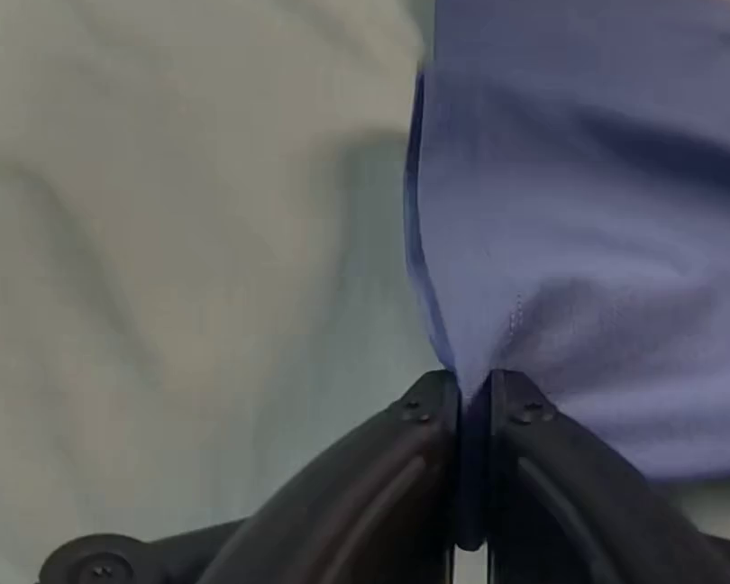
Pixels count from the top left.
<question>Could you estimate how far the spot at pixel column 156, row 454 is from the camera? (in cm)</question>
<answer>It's roughly 18.3 cm from the lens.</answer>
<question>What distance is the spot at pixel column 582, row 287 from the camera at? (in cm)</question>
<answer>That's 17.0 cm.</answer>
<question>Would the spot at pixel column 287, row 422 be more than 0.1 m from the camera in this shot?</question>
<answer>yes</answer>
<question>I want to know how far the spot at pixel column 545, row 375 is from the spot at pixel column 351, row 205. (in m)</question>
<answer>approx 0.100 m</answer>
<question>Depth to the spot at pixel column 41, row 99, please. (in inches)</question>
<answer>I'd estimate 9.7 in.</answer>
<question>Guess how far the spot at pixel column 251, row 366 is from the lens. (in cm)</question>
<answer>Estimated at 19.0 cm.</answer>
